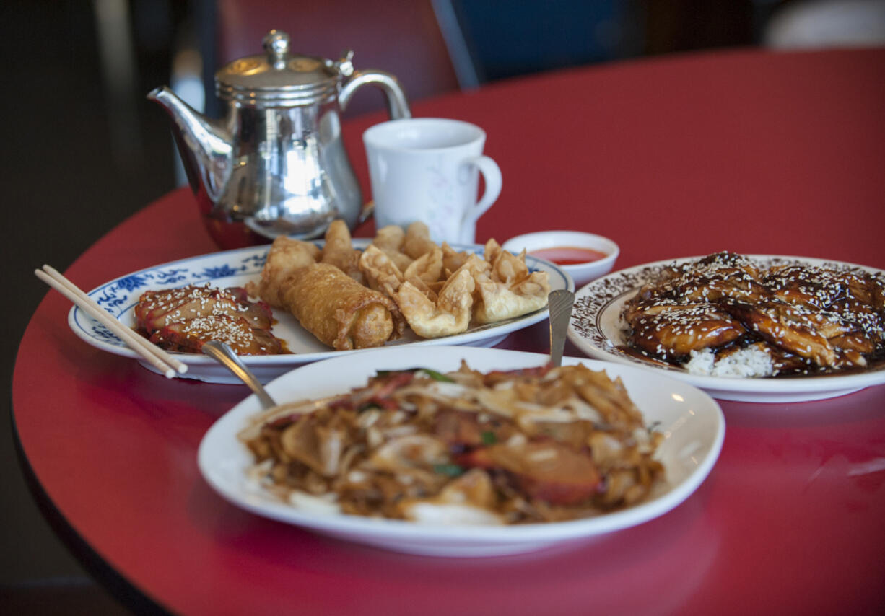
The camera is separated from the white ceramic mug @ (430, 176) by 987 millimeters.
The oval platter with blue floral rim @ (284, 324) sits 902 millimeters from the camera.
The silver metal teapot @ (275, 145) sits 975 millimeters from the camera.
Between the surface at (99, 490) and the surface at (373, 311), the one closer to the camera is the surface at (99, 490).
